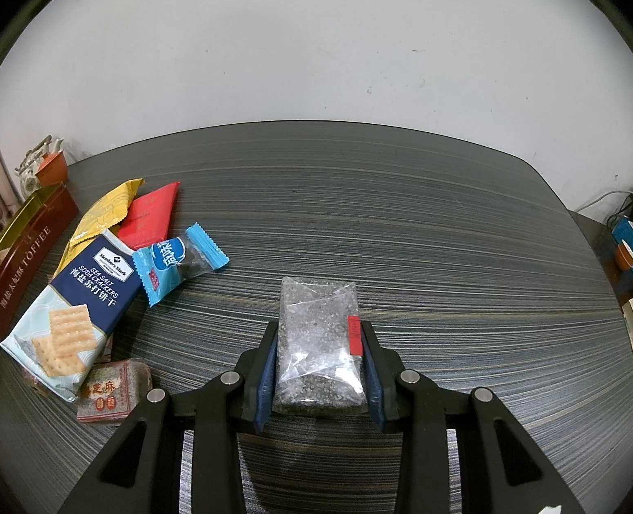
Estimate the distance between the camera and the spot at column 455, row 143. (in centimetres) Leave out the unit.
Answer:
31.4
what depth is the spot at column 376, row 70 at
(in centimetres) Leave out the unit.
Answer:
27.6
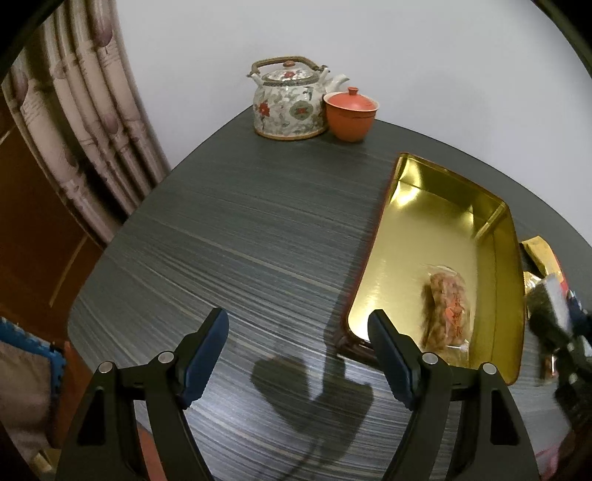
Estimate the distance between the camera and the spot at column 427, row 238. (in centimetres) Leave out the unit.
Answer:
23.3
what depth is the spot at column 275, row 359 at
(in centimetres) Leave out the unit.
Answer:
17.3
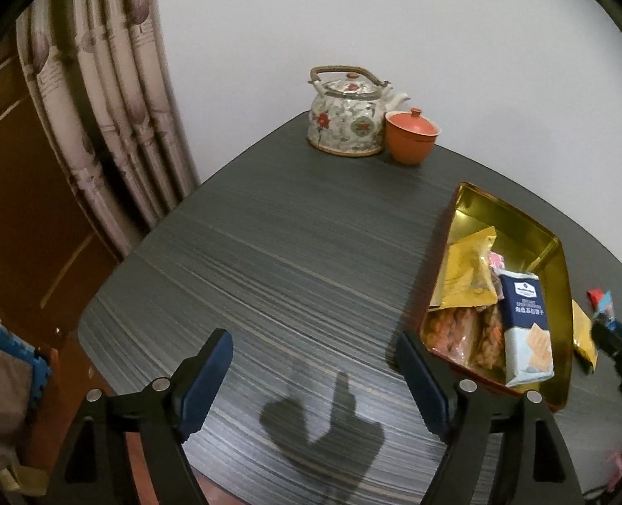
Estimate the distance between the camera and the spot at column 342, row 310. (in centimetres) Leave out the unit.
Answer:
22.4
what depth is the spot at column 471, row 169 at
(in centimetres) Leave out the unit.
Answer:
39.5
